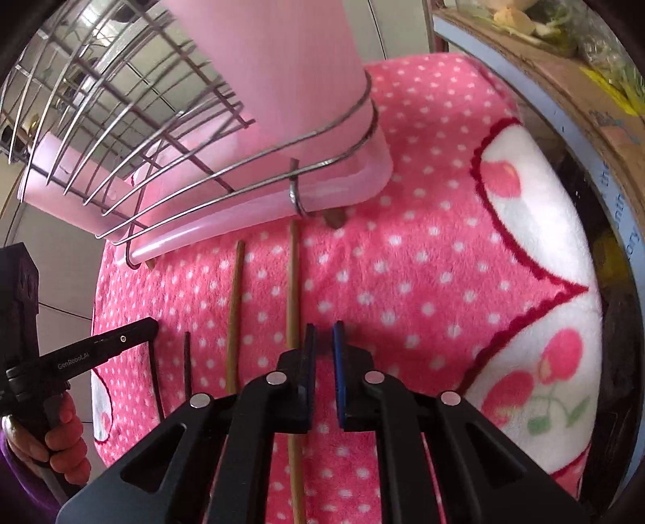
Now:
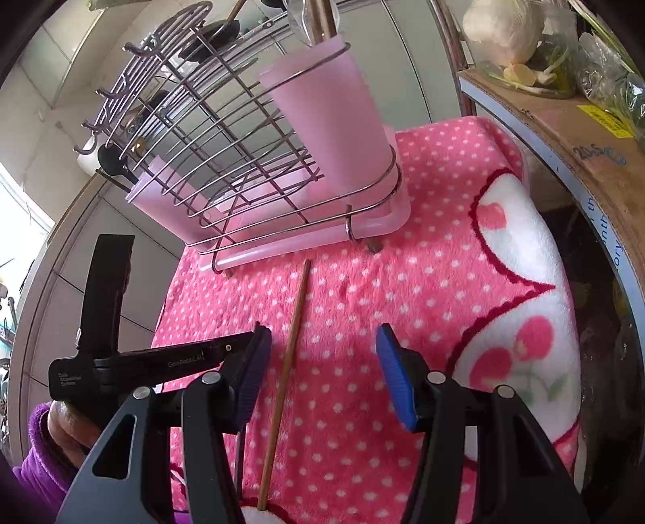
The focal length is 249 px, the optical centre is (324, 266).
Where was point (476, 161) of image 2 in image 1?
[472, 103]
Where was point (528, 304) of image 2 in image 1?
[558, 312]
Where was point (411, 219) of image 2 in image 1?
[390, 178]
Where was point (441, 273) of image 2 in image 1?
[440, 262]
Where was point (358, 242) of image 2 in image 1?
[310, 215]
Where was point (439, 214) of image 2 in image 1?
[428, 171]
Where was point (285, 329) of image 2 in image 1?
[221, 345]
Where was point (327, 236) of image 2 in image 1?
[264, 211]
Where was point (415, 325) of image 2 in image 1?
[408, 345]
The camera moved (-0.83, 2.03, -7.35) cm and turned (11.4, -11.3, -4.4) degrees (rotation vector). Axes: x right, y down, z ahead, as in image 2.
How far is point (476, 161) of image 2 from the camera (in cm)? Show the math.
In image 1: (472, 103)
Lens distortion: too large to triangulate
Depth by eye ≈ 20.1 cm
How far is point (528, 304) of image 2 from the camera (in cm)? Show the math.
In image 1: (558, 312)
Lens distortion: too large to triangulate
Depth by eye ≈ 12.4 cm
